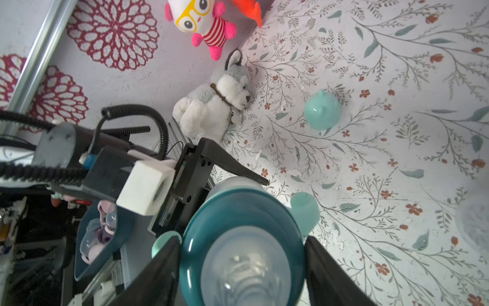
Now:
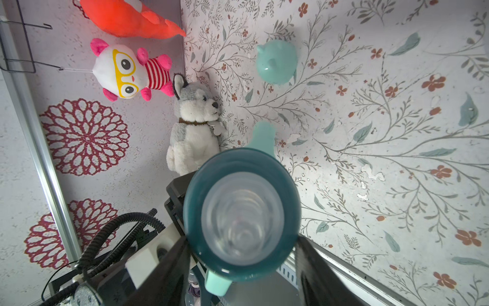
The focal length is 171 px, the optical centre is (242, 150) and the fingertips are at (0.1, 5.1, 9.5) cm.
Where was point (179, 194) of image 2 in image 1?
[204, 154]
